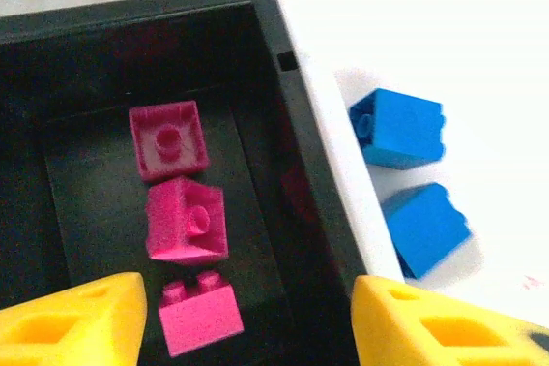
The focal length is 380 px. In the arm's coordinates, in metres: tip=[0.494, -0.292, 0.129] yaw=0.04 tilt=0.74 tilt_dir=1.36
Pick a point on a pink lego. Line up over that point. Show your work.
Pink lego: pixel (199, 317)
Going straight down, the gripper lands at: (210, 277)
Offset right in the image ~ -0.004 m
Offset up in the image ~ -0.015 m
Image right, in the arm's axes = (cos(yaw), sin(yaw)) = (cos(0.04), sin(0.04)) = (0.999, 0.040)
Image up, in the arm's axes = (-sin(yaw), cos(yaw)) = (-0.040, 0.999)
Move = offset right * image right + offset up * image up = -0.004 * (0.999, 0.040) + (-0.015) * (-0.040, 0.999) = (-0.003, -0.015) m
Goal = tip + move = (0.494, -0.292) + (-0.003, -0.015) = (0.491, -0.307) m
Distance to move = sqrt((-0.003)**2 + (-0.015)**2) = 0.015 m
Lined up before moving (within 0.02 m)? 0.015 < 0.02, so yes
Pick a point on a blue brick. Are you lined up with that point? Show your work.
Blue brick: pixel (397, 127)
Going straight down, the gripper lands at: (210, 277)
Offset right in the image ~ 0.091 m
Offset up in the image ~ 0.072 m
Image right, in the arm's axes = (cos(yaw), sin(yaw)) = (cos(0.04), sin(0.04)) = (0.999, 0.040)
Image up, in the arm's axes = (-sin(yaw), cos(yaw)) = (-0.040, 0.999)
Move = offset right * image right + offset up * image up = 0.091 * (0.999, 0.040) + 0.072 * (-0.040, 0.999) = (0.088, 0.076) m
Goal = tip + move = (0.494, -0.292) + (0.088, 0.076) = (0.582, -0.216) m
Distance to move = sqrt(0.088**2 + 0.076**2) = 0.116 m
Lined up (within 0.02 m)? 0.116 >= 0.02, so no
